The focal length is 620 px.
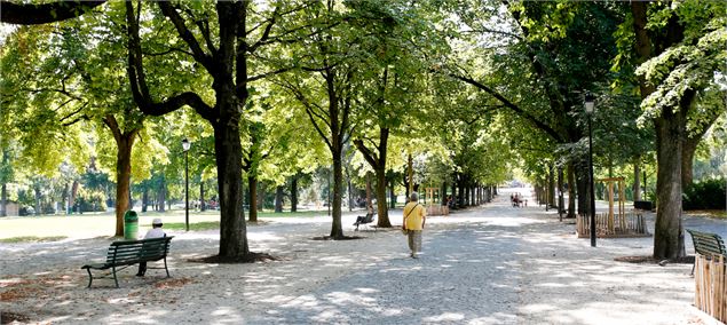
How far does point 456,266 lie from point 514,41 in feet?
64.0

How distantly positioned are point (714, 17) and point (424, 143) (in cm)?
2337

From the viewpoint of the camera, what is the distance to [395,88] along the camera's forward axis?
2281 centimetres

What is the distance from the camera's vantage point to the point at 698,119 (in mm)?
16562

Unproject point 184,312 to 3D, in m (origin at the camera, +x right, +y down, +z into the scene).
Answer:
(-2.60, 2.19, 8.99)

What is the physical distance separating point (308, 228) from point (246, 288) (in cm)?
2221

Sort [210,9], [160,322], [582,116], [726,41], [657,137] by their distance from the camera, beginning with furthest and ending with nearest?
[582,116] > [210,9] > [657,137] > [726,41] > [160,322]

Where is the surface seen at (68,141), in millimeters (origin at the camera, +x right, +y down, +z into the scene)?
(-12710, -911, 26578)

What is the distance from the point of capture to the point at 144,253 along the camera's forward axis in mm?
12781

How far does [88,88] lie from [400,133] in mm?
13580

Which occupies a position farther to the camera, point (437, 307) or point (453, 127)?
point (453, 127)

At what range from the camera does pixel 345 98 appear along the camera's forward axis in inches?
1011

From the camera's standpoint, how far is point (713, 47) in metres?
10.9

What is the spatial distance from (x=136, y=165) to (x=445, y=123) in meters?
15.7

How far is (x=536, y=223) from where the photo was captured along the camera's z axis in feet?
109

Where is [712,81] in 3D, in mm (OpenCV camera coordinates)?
(6842, -1581, 12102)

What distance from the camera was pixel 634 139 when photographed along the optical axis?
25797 millimetres

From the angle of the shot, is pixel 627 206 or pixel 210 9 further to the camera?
pixel 627 206

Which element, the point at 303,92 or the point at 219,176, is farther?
the point at 303,92

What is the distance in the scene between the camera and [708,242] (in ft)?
36.1

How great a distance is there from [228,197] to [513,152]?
34.4m

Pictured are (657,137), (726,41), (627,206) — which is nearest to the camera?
(726,41)

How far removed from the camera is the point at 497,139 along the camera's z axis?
1462 inches
